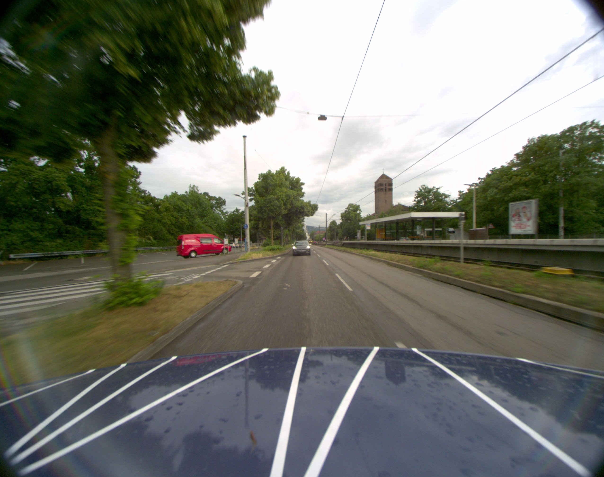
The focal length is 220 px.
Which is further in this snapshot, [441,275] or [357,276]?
[357,276]

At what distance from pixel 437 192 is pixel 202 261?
60419mm

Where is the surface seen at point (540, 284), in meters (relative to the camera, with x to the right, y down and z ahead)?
(5.92, 1.13, 5.30)

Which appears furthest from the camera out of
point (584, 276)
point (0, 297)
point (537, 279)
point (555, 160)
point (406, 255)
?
point (555, 160)

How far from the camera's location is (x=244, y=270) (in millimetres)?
11709

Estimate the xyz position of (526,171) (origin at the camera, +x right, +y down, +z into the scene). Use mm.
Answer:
(28622, -8548, 27285)

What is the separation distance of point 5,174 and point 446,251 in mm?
36149

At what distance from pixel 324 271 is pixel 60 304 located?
9270 millimetres

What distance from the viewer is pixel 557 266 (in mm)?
8655

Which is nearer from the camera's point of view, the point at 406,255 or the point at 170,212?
the point at 406,255

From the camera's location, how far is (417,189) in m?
61.2

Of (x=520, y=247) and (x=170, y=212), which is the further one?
(x=170, y=212)

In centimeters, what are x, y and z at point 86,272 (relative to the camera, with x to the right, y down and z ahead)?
(-1310, 204, 1315)

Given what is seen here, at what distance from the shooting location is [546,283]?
16.8 feet

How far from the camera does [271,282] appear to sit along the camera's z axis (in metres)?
8.27

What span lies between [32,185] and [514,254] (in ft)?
107

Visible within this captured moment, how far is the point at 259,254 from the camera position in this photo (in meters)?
18.4

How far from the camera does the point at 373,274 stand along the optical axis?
9.28m

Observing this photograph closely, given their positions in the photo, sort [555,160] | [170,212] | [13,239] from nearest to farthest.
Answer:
[13,239] < [555,160] < [170,212]

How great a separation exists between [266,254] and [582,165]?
35.9 m

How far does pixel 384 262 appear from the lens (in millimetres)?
12444

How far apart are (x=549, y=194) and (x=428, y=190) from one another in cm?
2914

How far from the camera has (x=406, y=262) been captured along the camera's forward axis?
10988mm
